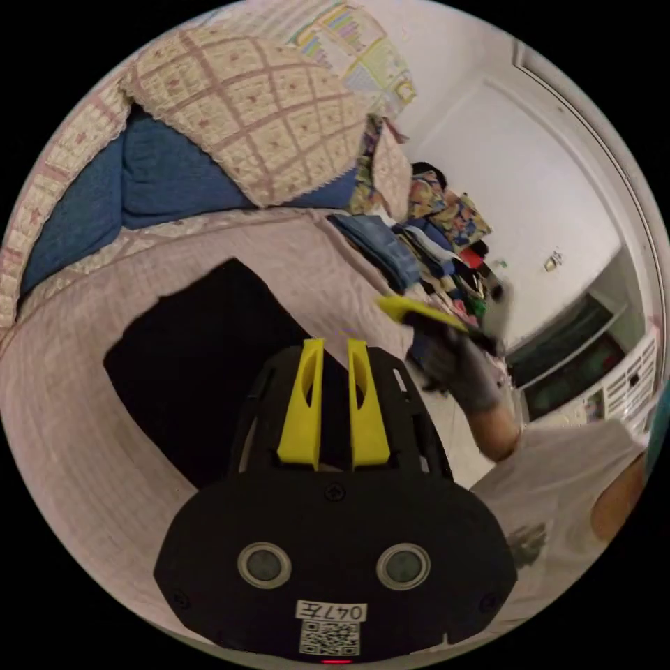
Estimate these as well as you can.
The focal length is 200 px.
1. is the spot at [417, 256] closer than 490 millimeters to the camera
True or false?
false
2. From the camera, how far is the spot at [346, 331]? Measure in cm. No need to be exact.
58 centimeters
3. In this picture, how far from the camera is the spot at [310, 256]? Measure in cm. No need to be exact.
69 centimeters
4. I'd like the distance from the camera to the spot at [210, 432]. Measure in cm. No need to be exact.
25 centimeters
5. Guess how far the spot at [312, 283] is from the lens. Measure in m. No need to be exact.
0.61 meters
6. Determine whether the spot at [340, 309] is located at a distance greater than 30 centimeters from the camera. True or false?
true
